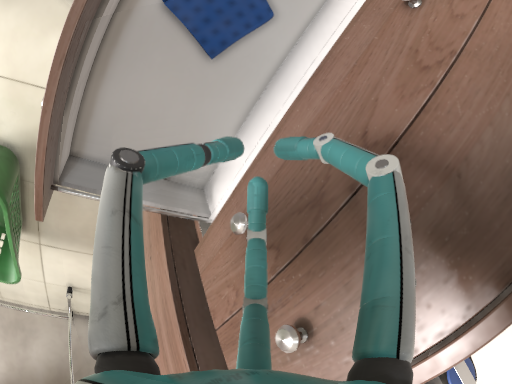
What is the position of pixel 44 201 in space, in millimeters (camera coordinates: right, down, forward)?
(-369, 17, 330)

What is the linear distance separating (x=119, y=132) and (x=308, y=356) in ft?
1.709

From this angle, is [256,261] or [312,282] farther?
[312,282]

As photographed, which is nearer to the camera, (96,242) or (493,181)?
(96,242)

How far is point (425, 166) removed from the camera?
19.6 cm

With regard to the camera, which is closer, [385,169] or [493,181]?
[385,169]

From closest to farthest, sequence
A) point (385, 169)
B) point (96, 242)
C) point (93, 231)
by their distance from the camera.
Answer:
1. point (96, 242)
2. point (385, 169)
3. point (93, 231)

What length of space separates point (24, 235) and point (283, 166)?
1287mm

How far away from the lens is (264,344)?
101 mm

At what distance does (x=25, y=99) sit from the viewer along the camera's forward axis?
0.539m

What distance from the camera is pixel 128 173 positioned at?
0.081 metres

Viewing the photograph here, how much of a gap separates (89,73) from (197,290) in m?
0.505

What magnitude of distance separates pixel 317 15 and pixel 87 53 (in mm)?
446

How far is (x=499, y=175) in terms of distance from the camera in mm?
137

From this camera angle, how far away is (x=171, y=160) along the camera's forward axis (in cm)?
10.7

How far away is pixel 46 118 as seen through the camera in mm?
248

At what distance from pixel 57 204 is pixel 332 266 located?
1.090 m

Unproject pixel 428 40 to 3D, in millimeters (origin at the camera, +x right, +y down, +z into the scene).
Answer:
(194, -171, 200)

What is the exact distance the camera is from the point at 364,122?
0.856 feet

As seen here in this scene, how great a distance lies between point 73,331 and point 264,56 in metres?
2.038

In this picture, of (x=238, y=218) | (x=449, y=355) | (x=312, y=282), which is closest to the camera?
(x=449, y=355)

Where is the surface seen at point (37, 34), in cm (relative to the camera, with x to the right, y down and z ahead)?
(-64.8, -46.7, 43.8)

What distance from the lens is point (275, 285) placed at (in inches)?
12.47
